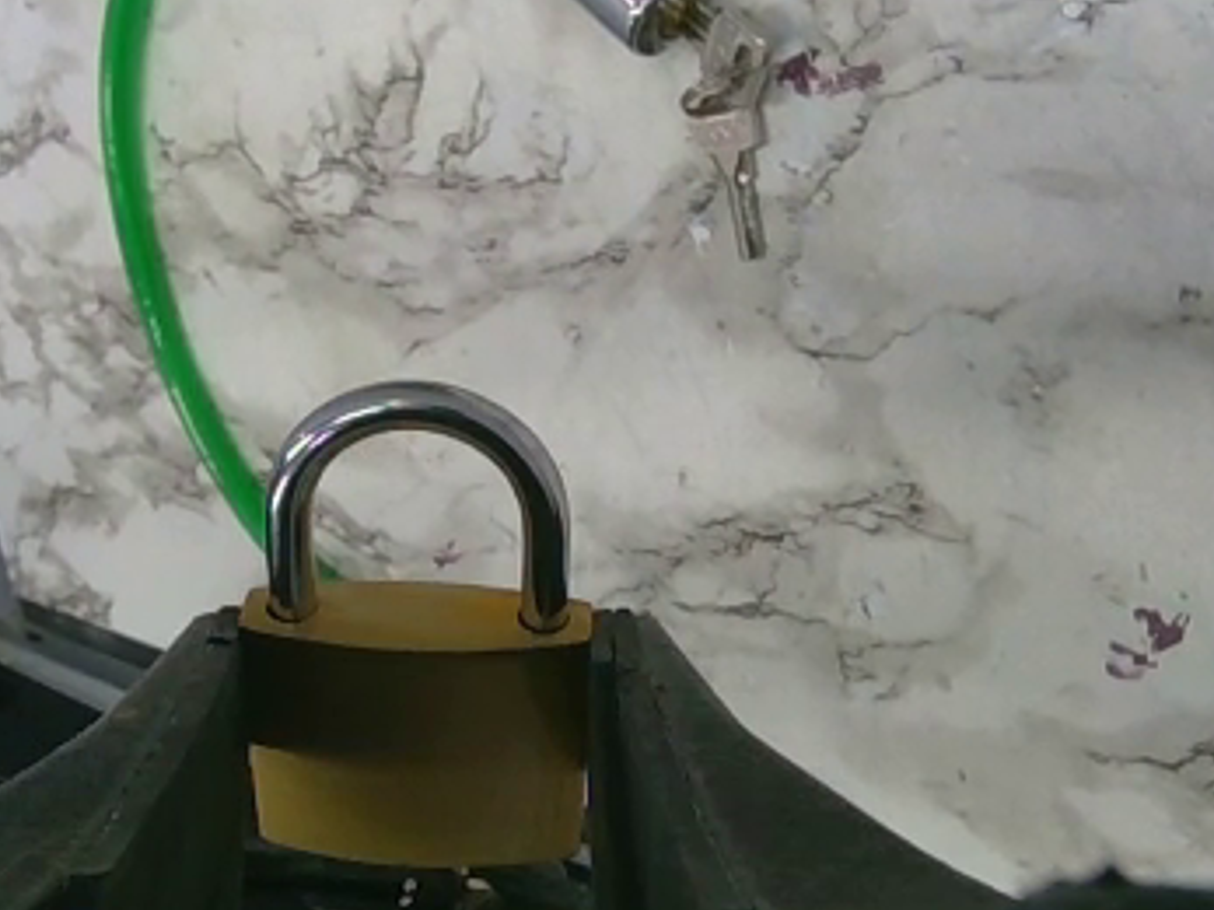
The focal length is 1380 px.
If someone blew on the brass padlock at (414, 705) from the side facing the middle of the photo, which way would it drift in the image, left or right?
left

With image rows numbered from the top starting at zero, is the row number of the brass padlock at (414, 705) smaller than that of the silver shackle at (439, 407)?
no

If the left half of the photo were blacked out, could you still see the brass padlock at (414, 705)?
no

